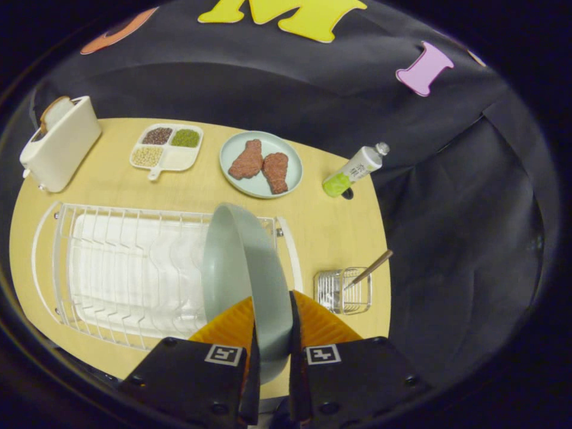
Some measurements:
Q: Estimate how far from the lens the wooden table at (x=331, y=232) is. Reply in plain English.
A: It's roughly 18.9 in from the lens.
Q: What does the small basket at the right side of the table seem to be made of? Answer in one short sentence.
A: It seems to be made of metal wire.
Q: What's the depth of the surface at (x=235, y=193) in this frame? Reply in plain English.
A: About 16.3 in from the camera.
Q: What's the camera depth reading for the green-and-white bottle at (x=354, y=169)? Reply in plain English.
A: Its depth is about 16.3 in.
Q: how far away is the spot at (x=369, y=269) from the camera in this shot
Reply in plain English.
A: 12.2 in from the camera.
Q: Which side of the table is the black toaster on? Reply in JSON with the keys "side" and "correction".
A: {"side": "left", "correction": "The toaster is white, not black."}
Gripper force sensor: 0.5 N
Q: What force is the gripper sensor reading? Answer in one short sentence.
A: The gripper force sensor reads 0.5 N.
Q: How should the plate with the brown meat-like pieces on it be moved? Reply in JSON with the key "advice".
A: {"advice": "Keep the plate level and move it slowly so the pieces don't slide off."}
